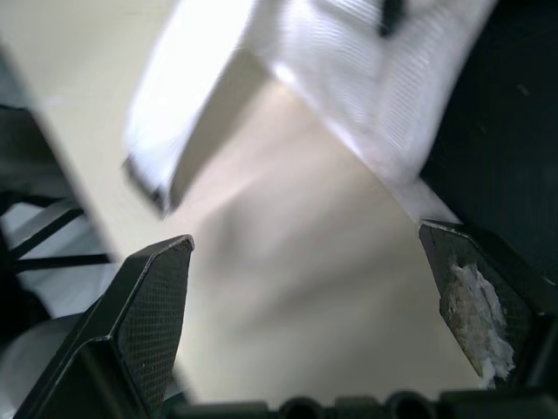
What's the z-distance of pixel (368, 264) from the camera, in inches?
Roughly 4.4 in
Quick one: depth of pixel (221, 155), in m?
Roughly 0.133 m
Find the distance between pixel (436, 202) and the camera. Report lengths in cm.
Roughly 10.1 cm
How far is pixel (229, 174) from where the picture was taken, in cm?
Roughly 13.3 cm
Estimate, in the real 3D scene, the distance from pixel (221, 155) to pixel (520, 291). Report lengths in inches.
Roughly 4.1 in
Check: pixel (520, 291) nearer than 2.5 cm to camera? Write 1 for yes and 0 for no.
0
